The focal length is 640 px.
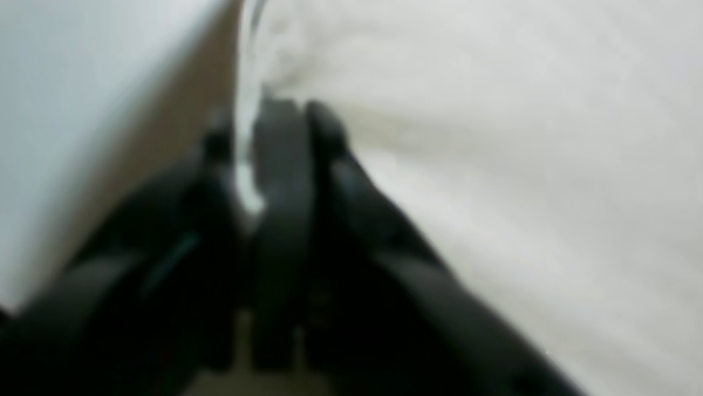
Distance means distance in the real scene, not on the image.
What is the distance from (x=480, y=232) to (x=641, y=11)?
0.086 m

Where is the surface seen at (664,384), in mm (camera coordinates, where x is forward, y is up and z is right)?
(195, -53, 87)

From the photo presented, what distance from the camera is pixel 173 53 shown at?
15.7cm

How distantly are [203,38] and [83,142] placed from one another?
40 mm

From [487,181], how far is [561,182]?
23 mm

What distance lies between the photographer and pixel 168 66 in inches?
6.13

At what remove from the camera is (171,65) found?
15.6 cm

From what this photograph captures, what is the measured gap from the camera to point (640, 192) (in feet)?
0.648

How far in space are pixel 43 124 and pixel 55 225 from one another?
2.5 centimetres

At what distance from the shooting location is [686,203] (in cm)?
20.2

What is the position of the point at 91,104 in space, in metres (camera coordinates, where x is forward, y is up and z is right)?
(0.149, 0.023, -0.064)

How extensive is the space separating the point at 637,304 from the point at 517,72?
0.243 ft

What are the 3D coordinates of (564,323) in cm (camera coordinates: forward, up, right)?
(18.6, -3.5, 5.7)

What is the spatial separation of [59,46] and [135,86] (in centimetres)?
2.1

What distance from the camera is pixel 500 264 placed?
7.13 inches

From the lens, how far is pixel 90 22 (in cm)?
15.1

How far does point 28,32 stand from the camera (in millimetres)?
146

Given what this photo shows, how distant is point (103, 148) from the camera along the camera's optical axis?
0.488ft
